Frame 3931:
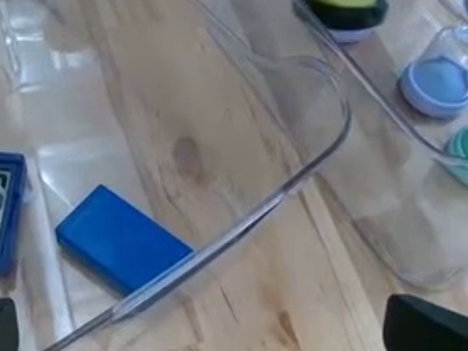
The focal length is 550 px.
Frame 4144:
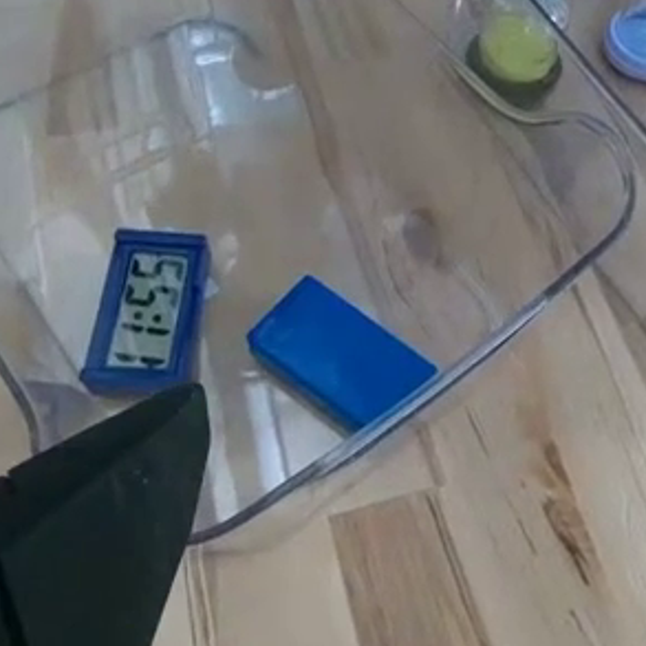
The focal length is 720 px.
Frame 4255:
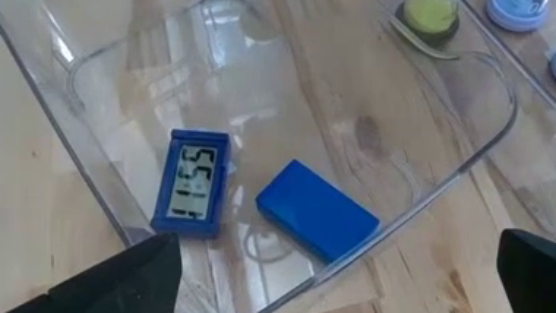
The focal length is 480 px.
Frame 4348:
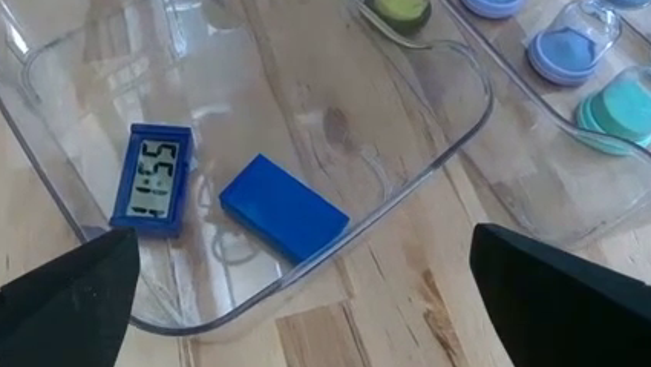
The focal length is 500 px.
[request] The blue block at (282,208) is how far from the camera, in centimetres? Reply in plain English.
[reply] It's 26.0cm away.
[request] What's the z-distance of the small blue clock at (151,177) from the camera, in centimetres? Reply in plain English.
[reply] Looks like 26.9cm.
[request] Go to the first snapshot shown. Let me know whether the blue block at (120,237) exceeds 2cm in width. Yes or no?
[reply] yes
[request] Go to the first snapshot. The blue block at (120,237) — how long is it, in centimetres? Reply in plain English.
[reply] I'd put the blue block at (120,237) at 5.2cm.
